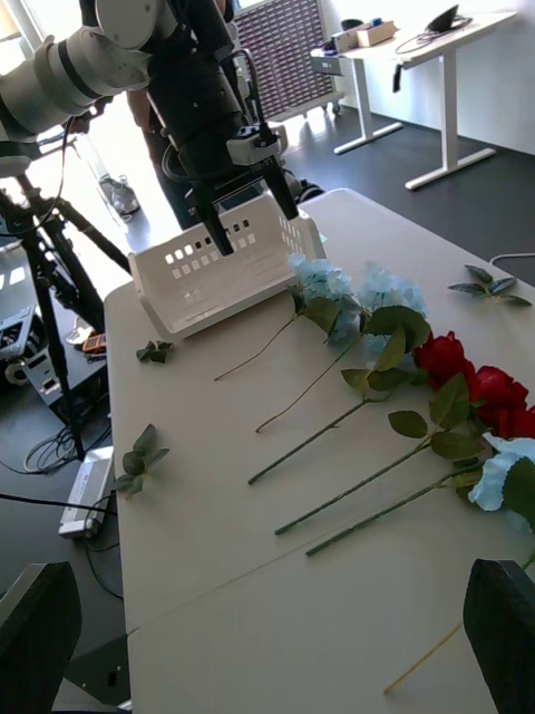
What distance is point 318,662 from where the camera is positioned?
1.358 ft

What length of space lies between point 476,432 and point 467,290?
11.39 inches

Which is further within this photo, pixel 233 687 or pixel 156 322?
pixel 156 322

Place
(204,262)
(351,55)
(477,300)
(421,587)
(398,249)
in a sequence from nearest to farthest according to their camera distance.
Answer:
(421,587) → (477,300) → (398,249) → (204,262) → (351,55)

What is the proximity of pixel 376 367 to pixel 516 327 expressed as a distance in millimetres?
227

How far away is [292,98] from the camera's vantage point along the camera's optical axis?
4118mm

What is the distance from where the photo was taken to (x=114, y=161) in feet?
12.82

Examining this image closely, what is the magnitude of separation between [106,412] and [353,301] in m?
1.61

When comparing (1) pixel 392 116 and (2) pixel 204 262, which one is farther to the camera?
(1) pixel 392 116

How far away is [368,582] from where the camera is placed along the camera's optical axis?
0.45 m

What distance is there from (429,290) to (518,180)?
6.945ft

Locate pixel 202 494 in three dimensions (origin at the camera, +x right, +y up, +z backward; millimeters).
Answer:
(-81, -186, -597)

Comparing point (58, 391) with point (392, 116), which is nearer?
point (58, 391)

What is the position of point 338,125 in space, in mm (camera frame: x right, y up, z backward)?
(704, 2153, -4020)

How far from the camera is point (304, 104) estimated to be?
163.71 inches

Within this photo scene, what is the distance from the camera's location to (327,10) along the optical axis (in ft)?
11.97

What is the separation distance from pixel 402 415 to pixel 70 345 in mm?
2062

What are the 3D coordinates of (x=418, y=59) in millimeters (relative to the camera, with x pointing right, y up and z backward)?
(785, 1499, -2172)

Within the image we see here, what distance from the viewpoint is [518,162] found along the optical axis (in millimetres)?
2497

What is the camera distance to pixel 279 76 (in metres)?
3.98

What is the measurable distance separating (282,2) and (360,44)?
1513mm

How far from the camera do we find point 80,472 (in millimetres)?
1661

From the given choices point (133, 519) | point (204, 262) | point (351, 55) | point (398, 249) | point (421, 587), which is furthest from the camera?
point (351, 55)
